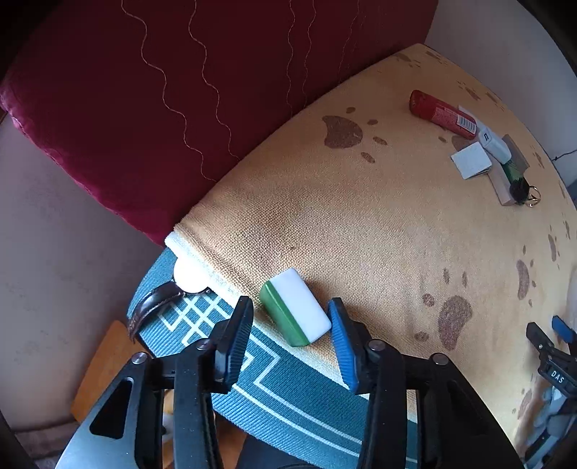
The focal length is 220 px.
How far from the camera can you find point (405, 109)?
0.196 meters

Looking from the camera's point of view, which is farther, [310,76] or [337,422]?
[310,76]

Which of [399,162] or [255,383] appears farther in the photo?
[399,162]

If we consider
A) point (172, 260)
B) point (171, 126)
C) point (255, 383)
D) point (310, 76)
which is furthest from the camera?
point (310, 76)

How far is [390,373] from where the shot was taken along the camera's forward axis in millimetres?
61

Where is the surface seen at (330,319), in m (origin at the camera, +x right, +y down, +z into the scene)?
(0.022, 0.040, 0.113)

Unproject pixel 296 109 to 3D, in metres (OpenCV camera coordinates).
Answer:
(0.007, -0.132, 0.187)

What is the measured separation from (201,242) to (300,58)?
0.173 m

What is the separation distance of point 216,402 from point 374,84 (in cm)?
36.0

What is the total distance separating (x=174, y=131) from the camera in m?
0.108

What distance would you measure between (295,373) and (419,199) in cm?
16.5

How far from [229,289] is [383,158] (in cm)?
16.3

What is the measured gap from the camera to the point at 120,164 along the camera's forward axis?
97mm

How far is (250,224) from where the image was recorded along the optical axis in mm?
151

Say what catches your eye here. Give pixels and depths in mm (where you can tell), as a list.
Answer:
- brown-strapped watch (162, 303): 133 mm
- dark red quilt (180, 108): 101 mm
- paw-print cloth (361, 224): 153 mm
- green-and-white block (299, 307): 111 mm
- teal patterned band (289, 390)

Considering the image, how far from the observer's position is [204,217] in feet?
0.500

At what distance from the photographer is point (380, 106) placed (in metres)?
0.194

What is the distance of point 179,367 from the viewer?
62 millimetres
